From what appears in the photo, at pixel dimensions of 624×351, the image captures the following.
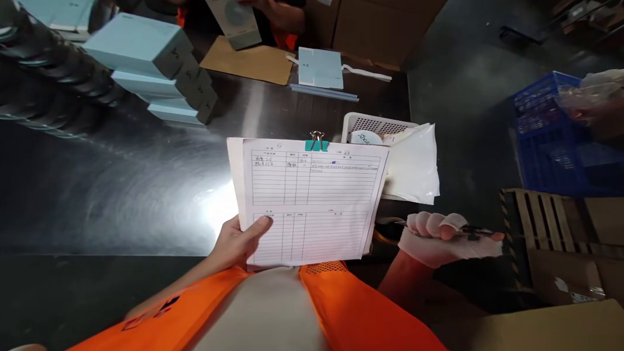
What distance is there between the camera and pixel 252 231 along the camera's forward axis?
304mm

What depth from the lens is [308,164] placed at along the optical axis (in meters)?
0.280

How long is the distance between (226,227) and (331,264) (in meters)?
0.209

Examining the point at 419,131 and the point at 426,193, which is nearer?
the point at 426,193

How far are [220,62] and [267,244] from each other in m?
0.938

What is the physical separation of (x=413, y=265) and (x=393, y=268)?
5.2 centimetres

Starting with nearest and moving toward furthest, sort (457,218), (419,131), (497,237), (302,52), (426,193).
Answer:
(497,237)
(457,218)
(426,193)
(419,131)
(302,52)

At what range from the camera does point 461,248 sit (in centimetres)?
21.6

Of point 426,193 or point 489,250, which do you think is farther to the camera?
point 426,193

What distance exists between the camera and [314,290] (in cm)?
24.4

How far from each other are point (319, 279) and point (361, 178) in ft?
0.693

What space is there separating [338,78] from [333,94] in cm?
15.1

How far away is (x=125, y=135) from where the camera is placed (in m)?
0.729

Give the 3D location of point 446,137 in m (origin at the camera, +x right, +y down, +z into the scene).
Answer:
(1.387, -0.521, 1.732)

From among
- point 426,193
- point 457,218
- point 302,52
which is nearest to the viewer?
point 457,218

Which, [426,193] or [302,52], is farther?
[302,52]

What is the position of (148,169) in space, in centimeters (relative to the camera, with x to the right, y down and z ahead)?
(-52.8, -2.7, 68.1)

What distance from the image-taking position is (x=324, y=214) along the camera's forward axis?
32.0 cm

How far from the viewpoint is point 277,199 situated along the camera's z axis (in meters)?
0.302

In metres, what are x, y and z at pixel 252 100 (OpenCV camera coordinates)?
(-0.763, -1.318, 2.539)

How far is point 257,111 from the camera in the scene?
276.2 cm

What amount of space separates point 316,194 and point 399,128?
567 mm

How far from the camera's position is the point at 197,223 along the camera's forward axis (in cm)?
64.3
